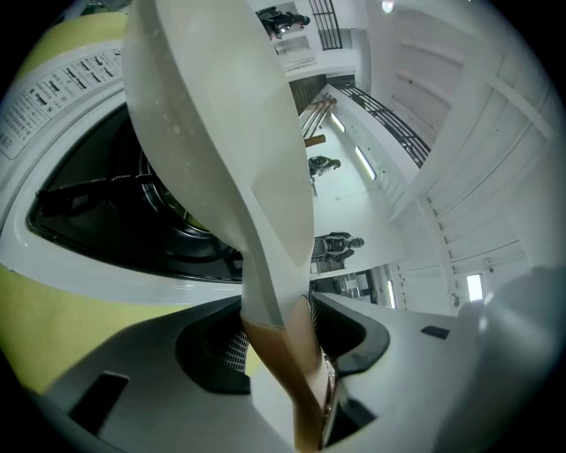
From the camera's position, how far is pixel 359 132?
2.93 metres

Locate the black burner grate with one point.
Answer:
[114, 203]

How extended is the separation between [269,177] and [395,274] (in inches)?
170.70

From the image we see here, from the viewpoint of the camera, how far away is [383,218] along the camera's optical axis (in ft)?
9.22

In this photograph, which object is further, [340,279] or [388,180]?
[340,279]

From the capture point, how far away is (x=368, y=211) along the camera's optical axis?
2970mm

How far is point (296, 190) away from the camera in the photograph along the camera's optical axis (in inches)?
7.80

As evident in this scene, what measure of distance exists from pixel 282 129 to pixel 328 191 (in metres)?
3.58

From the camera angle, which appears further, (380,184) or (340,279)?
(340,279)

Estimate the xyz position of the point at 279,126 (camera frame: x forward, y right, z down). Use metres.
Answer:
(0.164, -0.003, -0.145)

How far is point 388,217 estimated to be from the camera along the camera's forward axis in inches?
108.91

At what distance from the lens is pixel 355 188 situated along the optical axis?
321.3cm

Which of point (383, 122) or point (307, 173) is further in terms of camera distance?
point (383, 122)

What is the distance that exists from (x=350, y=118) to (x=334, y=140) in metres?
0.88

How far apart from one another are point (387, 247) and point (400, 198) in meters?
1.14

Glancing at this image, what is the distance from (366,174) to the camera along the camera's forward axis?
3.20 meters

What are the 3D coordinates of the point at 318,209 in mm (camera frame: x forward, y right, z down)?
(3378, 952, -509)

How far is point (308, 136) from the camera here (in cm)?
288.2
